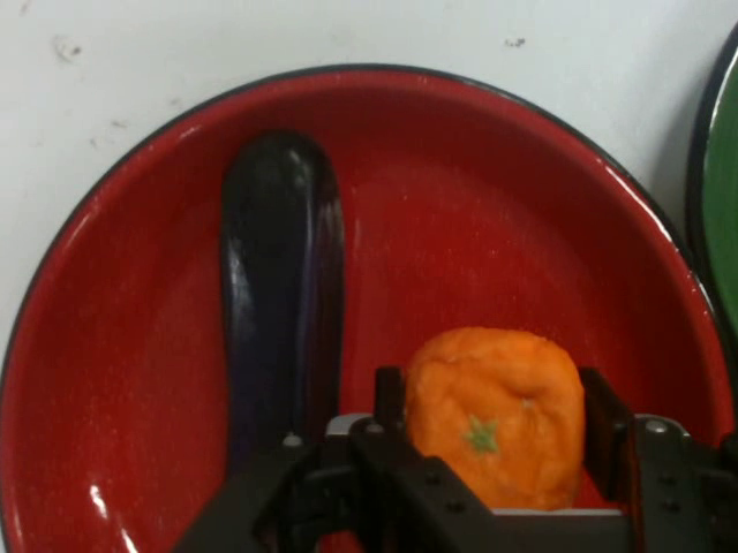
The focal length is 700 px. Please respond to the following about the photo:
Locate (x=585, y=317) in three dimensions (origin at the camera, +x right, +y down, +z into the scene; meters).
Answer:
(0.075, 0.015, 0.244)

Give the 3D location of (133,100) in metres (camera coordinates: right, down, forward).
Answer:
(-0.100, -0.074, 0.297)

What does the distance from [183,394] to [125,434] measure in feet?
0.090

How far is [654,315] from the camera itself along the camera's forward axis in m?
0.223

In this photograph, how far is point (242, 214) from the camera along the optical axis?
238 mm

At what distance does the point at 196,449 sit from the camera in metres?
0.267

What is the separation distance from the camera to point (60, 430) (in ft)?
0.853

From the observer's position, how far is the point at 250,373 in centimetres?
23.4

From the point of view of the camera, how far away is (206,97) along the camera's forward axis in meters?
0.291

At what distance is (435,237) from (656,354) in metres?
0.085

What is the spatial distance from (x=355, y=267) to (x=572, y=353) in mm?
84

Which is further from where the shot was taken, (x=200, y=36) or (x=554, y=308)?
(x=200, y=36)

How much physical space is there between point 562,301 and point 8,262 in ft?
0.743

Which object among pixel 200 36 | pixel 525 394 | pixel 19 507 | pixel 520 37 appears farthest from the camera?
pixel 200 36

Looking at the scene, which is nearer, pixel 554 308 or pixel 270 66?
pixel 554 308

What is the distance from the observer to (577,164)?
0.223 m

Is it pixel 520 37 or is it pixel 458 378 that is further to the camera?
pixel 520 37

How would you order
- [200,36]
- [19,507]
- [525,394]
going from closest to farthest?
[525,394] < [19,507] < [200,36]

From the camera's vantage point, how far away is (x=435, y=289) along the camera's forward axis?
0.846ft

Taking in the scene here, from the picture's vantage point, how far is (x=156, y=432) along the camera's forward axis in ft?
0.888

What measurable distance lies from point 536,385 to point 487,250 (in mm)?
101

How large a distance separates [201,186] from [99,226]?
0.039m

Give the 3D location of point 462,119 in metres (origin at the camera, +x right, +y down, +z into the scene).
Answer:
(0.032, -0.054, 0.239)
